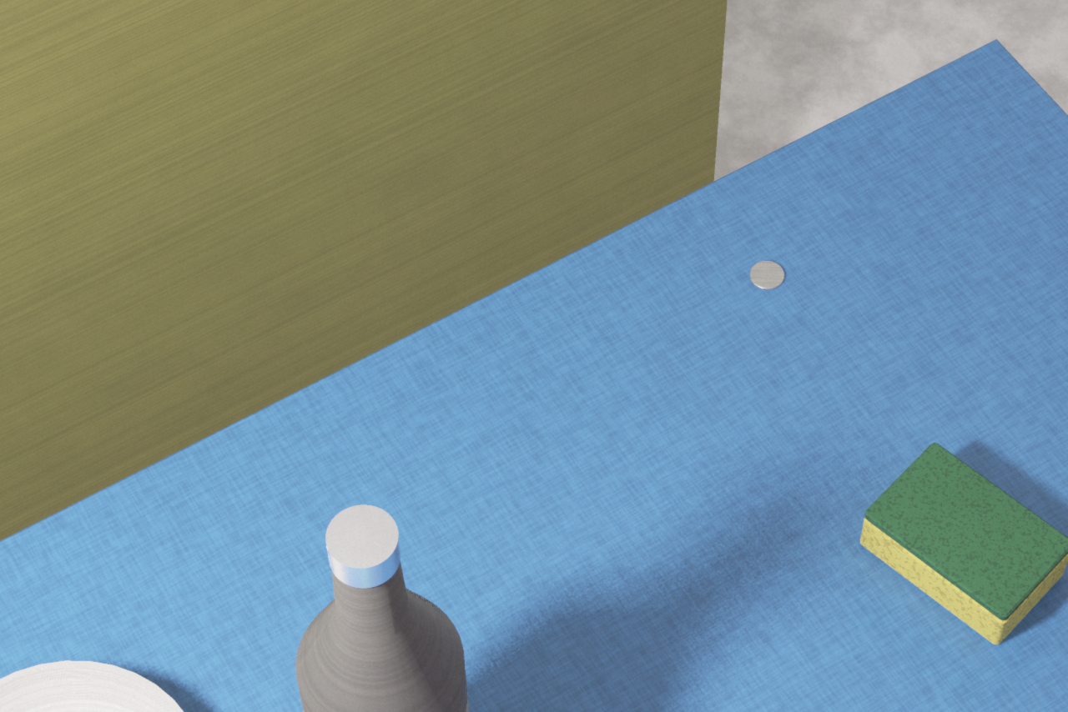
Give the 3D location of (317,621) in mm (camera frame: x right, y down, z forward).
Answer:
(-96, 118, 1131)

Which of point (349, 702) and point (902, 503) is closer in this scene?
point (349, 702)

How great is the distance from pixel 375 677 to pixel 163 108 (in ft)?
2.196

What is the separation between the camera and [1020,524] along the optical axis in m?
1.353

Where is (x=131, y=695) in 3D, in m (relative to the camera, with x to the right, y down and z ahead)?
(-0.205, 0.173, 1.297)

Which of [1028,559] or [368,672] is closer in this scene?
[368,672]

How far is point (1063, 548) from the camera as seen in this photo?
1345 mm

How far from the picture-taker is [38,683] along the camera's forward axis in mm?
1296

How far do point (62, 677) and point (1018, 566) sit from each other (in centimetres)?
49.9

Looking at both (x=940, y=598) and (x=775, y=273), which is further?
(x=775, y=273)

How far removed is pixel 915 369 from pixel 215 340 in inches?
25.38

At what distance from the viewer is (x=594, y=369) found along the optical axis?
1452mm

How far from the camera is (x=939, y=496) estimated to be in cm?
136.4

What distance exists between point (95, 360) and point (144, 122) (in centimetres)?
23.6

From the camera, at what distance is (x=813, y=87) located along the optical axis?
2.447 metres

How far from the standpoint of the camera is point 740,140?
7.915ft

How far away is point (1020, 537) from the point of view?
53.11 inches

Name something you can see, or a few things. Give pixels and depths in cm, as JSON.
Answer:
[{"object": "coin", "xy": [767, 275], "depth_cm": 148.4}]
